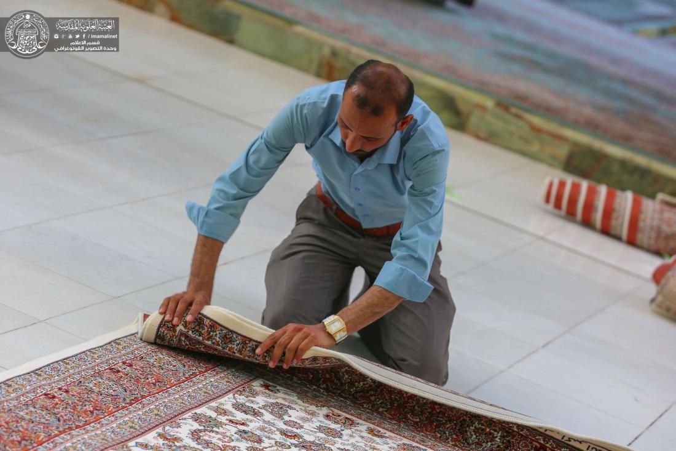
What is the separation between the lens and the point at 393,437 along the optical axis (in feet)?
14.9

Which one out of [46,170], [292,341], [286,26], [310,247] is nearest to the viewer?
[292,341]

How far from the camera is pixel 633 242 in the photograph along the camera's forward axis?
33.1ft

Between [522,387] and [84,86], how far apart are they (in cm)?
451

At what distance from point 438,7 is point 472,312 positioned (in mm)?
9100

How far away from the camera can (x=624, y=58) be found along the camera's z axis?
51.5ft

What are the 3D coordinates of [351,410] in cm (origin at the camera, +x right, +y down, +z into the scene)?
(3, 46, 476)

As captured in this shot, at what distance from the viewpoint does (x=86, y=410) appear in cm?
403

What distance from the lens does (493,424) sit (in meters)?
4.77

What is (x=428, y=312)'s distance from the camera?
224 inches

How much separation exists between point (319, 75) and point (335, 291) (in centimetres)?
815

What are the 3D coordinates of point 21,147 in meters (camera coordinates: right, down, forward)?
(-1.29, -0.32, 7.72)

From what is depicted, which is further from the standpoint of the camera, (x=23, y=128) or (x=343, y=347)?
(x=23, y=128)

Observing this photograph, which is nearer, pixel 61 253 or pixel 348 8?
pixel 61 253

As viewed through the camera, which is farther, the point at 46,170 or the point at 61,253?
the point at 46,170

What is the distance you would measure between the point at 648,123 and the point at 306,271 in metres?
8.51

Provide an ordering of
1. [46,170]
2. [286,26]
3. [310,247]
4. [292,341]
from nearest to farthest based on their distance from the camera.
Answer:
[292,341], [310,247], [46,170], [286,26]

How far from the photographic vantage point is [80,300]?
557 centimetres

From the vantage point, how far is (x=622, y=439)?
578 cm

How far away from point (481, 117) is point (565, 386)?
6856mm

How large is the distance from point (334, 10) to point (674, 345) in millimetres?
7800

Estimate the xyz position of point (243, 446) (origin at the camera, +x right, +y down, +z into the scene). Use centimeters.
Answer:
(-20, 46, 395)

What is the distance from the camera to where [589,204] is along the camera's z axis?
10180mm
